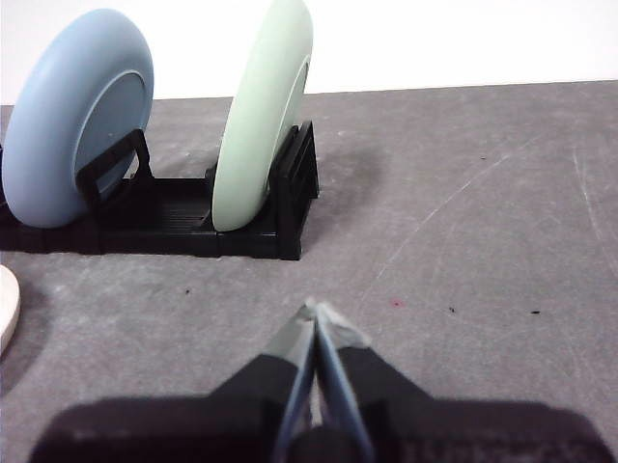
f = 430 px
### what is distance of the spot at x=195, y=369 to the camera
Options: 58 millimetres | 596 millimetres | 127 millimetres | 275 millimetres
275 millimetres

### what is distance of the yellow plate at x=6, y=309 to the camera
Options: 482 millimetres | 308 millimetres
308 millimetres

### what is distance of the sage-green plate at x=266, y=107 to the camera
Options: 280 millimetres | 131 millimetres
280 millimetres

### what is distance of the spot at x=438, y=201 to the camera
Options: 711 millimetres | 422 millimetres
422 millimetres

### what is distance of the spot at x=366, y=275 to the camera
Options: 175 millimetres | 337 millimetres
337 millimetres

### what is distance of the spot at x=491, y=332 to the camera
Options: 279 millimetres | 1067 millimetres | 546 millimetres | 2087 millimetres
279 millimetres

